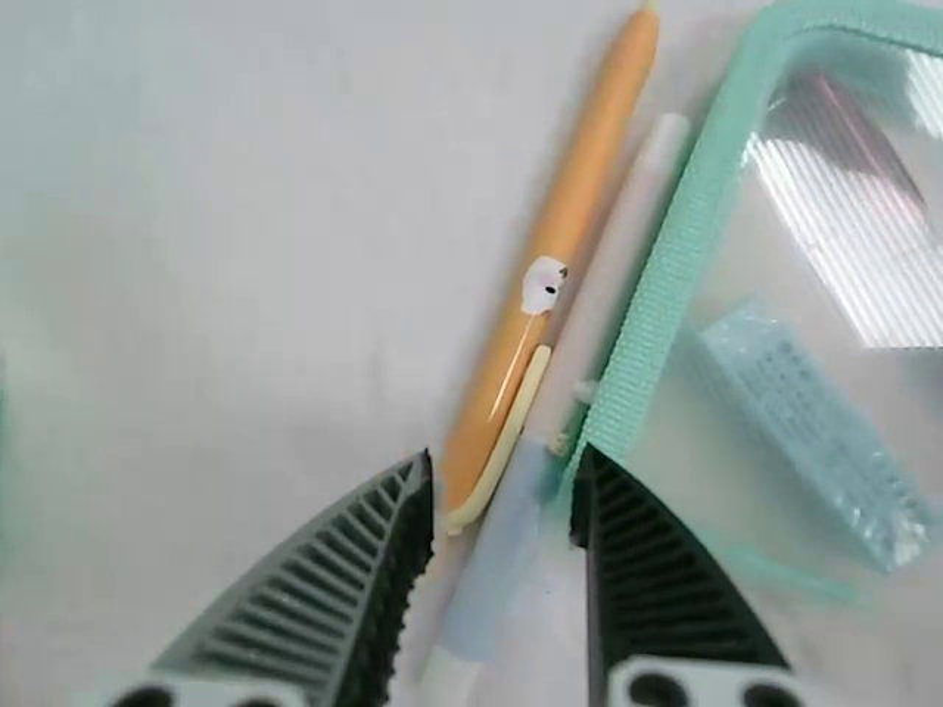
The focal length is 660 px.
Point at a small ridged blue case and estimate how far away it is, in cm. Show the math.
Pixel: (818, 427)
Edge pixels: (721, 320), (917, 553)
Apparent size = √((917 - 721)² + (553 - 320)²) = 304 px
True size ≈ 6.6 cm
Depth = focal length · true size / apparent size = 660 · 6.6 / 304 = 14.3 cm
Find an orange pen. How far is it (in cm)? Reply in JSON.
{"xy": [562, 264], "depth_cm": 16.0}
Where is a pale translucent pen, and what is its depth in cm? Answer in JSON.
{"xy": [509, 547], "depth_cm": 15.2}
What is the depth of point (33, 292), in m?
0.185
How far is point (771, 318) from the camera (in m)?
0.156
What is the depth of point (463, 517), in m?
0.155
